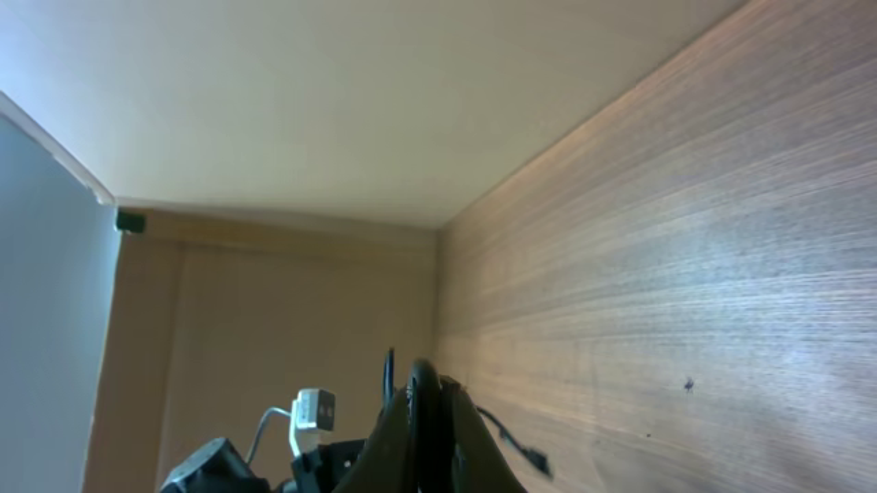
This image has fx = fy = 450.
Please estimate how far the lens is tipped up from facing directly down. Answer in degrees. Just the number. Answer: 74
